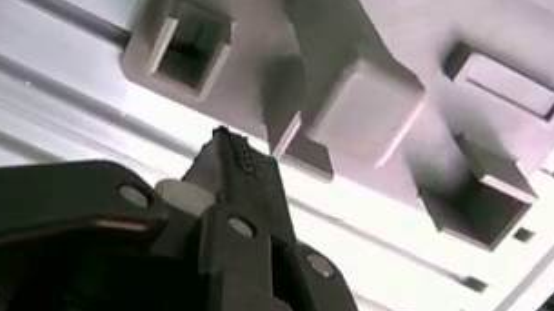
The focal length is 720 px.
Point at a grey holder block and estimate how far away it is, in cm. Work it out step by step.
Location: (493, 200)
Endpoints: (450, 233), (504, 157)
Size in the image = sqrt((504 - 450)^2 + (233 - 157)^2) = 93 px
True size: about 4.6 cm
Distance = focal length * true size / size in the image = 720 * 4.6 / 93 = 35.6 cm
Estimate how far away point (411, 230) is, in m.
0.40
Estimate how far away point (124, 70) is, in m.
0.35
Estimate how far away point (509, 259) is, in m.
0.41
